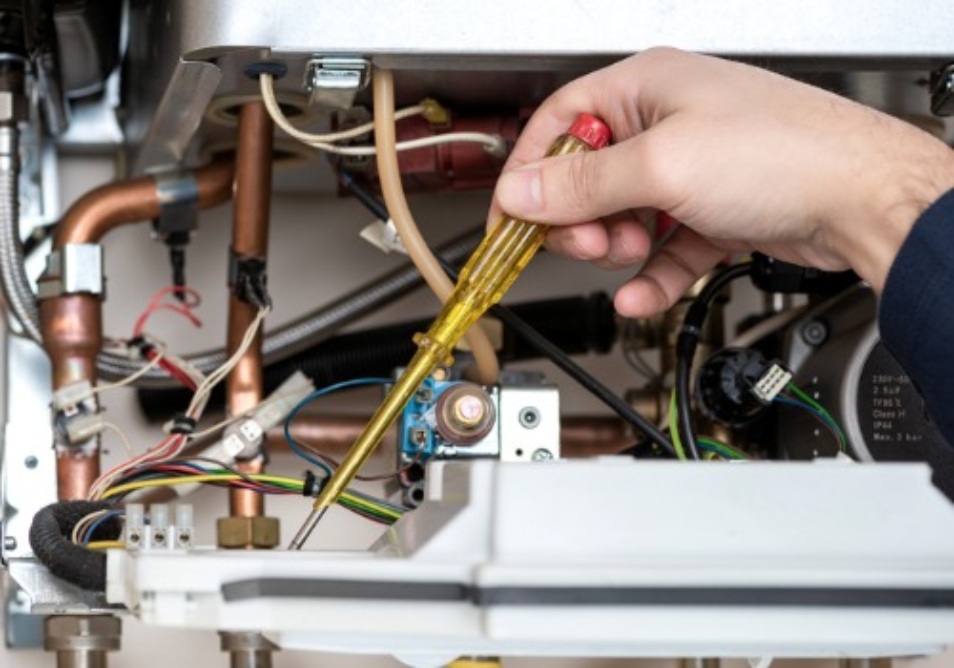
I'd like to know the width of the black cable at (533, 334). (in centimetres) Answer in JSON. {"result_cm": 0.6}
Width of the flexible grey hose at (306, 323) please. (in centimetres) Answer in JSON. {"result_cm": 1.3}
Between the screwdriver at (455, 317) and the wire bundle at (241, 481), how far is it in centimetres? Answer in JSON. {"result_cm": 12.5}
